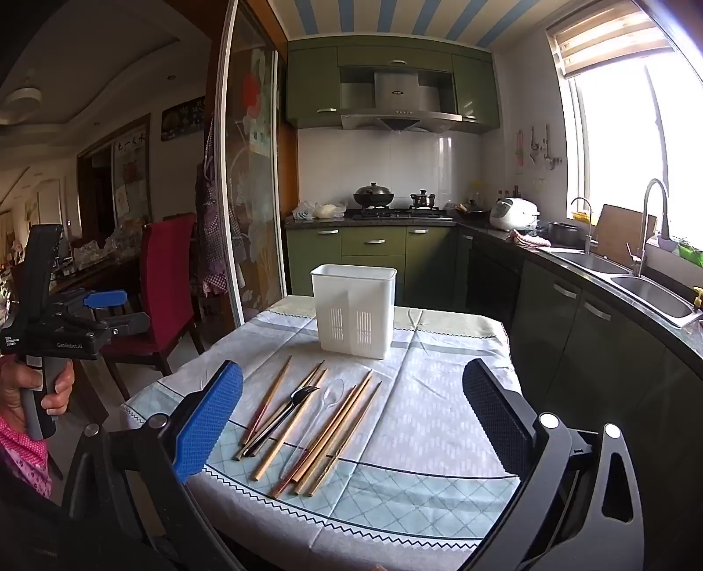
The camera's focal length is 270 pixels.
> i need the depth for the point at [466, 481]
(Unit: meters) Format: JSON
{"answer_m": 0.232}
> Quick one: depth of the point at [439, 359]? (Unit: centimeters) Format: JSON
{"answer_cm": 46.5}
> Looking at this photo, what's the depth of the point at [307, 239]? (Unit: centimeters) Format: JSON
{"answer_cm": 190.2}
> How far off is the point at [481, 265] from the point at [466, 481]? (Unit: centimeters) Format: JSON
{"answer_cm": 144.5}
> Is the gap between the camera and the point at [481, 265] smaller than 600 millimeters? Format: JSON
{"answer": false}
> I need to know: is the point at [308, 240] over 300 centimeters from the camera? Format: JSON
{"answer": false}
